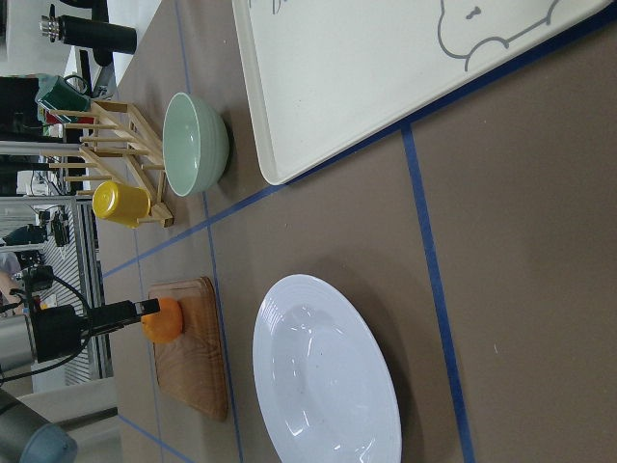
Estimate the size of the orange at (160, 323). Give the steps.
Real size ≈ 7.1 cm
Edge pixels: (147, 337), (179, 305)
Size in the image = √((179 - 147)² + (337 - 305)²) = 45 px
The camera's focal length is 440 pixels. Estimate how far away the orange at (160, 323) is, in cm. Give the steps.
Distance from the camera = focal length · real size / size in the image = 440 · 7.1 / 45 = 69.4 cm
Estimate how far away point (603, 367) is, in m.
0.249
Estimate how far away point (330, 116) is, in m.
0.420
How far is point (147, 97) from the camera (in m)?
0.862
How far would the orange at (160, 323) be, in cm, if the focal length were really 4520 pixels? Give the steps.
Distance from the camera = focal length · real size / size in the image = 4520 · 7.1 / 45 = 713.2 cm
